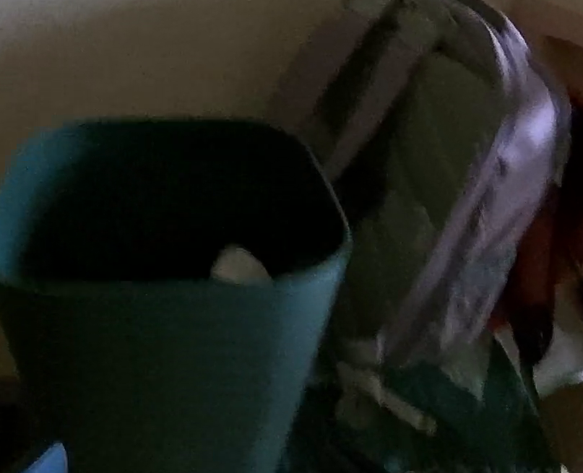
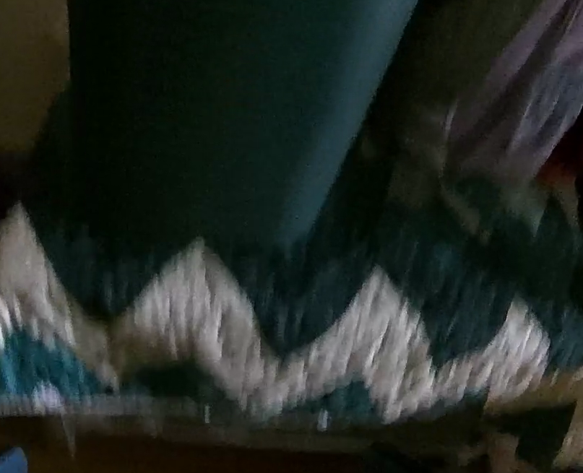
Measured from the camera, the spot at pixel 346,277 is 42 cm away.
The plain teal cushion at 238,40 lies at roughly 28 cm from the camera.
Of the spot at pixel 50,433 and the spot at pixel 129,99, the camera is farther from the spot at pixel 50,433.
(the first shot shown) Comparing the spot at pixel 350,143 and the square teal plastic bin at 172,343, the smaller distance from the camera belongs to the square teal plastic bin at 172,343.
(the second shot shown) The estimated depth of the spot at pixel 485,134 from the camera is 50 cm.
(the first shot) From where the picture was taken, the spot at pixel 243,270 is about 47 cm away.
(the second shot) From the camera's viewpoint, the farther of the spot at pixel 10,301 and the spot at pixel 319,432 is the spot at pixel 319,432.
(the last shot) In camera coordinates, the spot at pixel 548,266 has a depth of 52 cm.
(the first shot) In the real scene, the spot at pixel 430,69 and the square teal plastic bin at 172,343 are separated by 34 cm, point to point.
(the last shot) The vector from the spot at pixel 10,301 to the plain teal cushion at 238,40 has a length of 24 cm.
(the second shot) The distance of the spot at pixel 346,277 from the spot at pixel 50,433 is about 47 cm.
